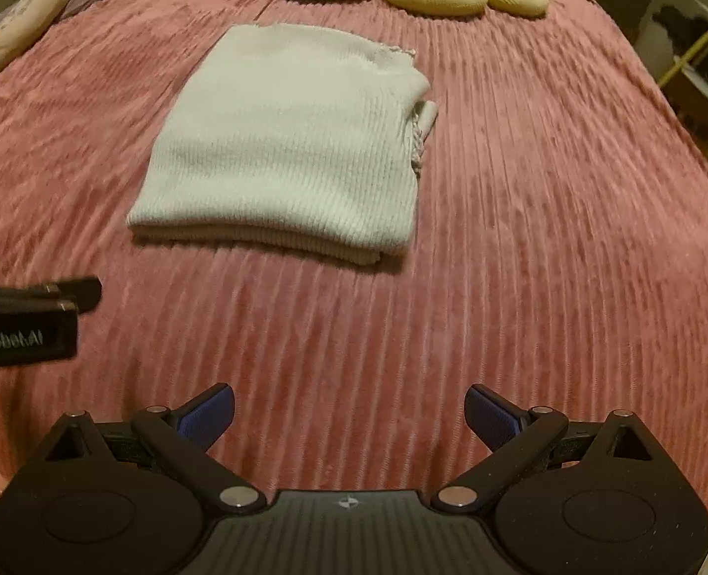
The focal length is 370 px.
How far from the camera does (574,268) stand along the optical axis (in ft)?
0.784

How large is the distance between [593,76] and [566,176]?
255mm

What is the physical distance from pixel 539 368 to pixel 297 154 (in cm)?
21.1

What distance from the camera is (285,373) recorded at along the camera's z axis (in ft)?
0.689

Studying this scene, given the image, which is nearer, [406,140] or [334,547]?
[334,547]

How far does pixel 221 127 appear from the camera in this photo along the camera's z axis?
24.3 cm

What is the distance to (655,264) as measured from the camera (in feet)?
0.803

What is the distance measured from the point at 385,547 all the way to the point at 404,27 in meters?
0.507

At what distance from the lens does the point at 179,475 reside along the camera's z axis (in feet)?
0.200

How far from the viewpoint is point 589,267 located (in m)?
0.239

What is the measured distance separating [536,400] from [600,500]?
17.5cm

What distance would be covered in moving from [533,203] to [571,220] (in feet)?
0.116

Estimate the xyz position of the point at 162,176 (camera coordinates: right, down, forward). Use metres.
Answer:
(-0.141, -0.083, 0.240)

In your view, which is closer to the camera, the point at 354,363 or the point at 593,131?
the point at 354,363

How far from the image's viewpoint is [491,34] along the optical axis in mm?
383

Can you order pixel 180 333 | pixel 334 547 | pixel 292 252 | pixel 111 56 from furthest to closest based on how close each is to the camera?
1. pixel 111 56
2. pixel 292 252
3. pixel 180 333
4. pixel 334 547

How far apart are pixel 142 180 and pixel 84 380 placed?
170 mm

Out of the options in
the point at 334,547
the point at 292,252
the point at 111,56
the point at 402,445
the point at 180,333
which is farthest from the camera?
the point at 111,56

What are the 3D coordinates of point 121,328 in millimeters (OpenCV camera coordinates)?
(-157, 27, 214)

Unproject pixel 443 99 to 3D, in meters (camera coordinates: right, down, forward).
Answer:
(0.087, -0.183, 0.320)

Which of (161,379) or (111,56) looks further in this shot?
(111,56)

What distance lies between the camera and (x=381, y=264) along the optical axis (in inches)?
9.44

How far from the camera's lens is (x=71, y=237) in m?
0.243
